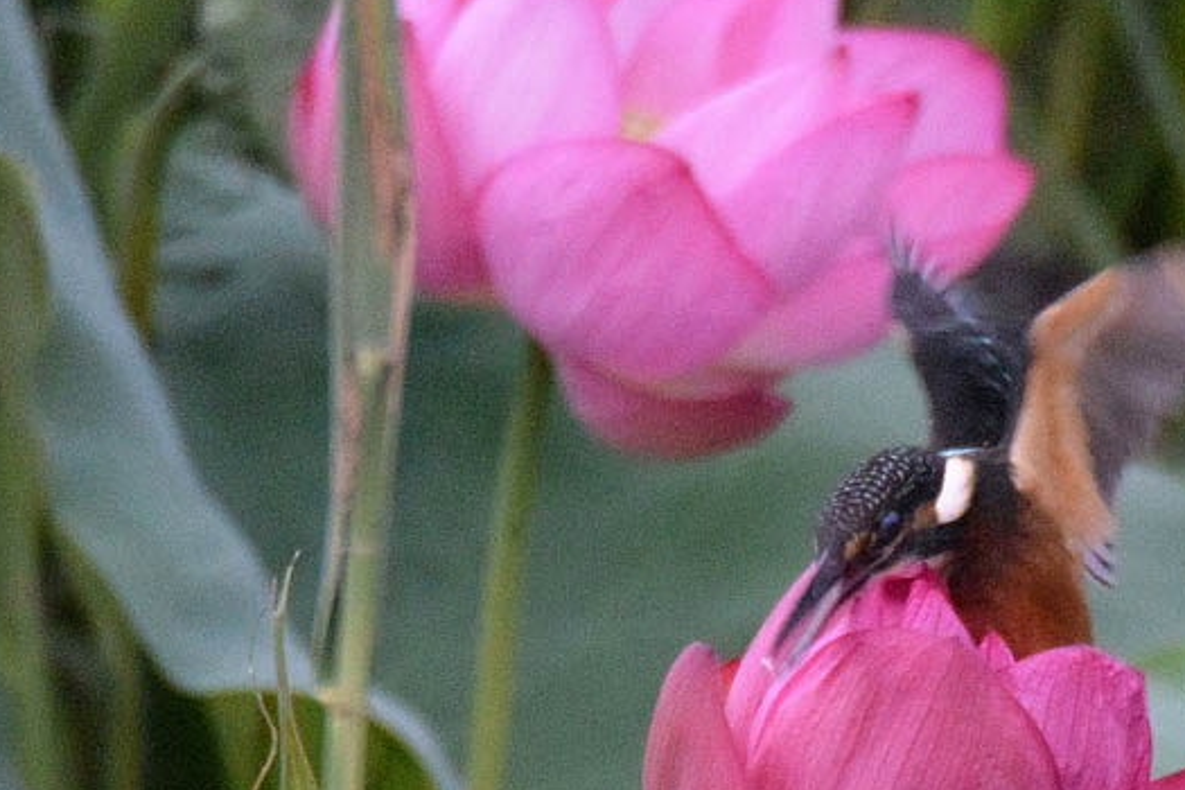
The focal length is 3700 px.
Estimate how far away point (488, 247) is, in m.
0.91
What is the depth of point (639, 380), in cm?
91.6
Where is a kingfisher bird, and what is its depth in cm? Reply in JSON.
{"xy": [1025, 441], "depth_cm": 73.3}
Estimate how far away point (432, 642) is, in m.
1.15
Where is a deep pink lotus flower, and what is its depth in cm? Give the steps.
Pixel: (669, 147)
Edges: (328, 23), (967, 265)
Apparent size = √((967 - 328)² + (265 - 23)²) = 683 px
Actual size ≈ 16.8 cm
Distance = focal length × actual size / apparent size = 3700 × 16.8 / 683 = 91.0 cm
